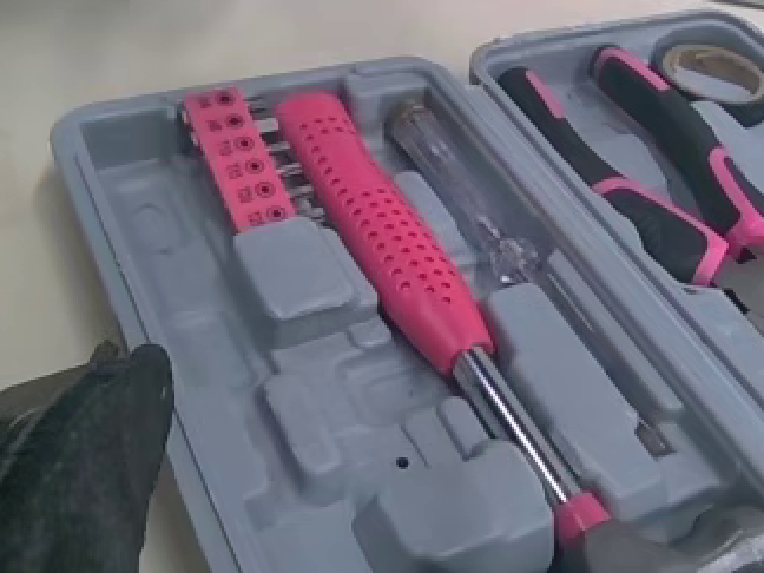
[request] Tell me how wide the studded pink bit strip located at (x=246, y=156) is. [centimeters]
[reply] 1.7 centimeters
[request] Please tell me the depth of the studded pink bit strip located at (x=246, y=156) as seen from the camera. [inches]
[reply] 9.8 inches
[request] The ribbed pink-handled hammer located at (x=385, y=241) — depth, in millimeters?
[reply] 232 millimeters
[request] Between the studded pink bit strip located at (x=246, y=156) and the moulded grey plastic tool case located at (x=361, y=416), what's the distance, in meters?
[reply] 0.085 meters
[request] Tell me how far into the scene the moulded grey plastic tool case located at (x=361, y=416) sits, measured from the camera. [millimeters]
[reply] 203 millimeters
